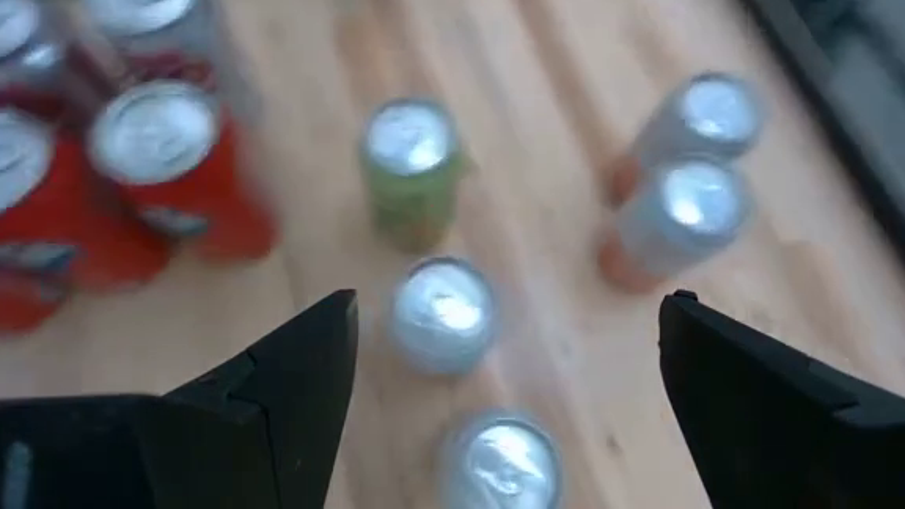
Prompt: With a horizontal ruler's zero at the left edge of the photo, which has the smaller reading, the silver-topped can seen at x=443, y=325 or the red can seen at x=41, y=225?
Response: the red can

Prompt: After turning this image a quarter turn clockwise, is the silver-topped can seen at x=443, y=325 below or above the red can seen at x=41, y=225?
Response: below

